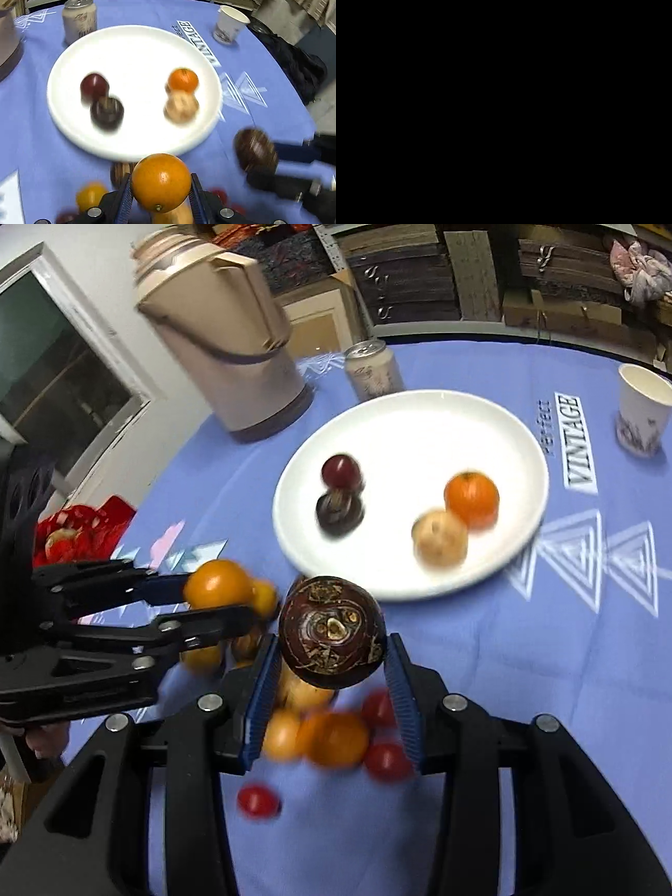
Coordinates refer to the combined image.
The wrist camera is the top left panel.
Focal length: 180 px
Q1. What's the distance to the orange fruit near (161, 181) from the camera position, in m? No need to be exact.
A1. 0.09

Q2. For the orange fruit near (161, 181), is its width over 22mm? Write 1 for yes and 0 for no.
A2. 1

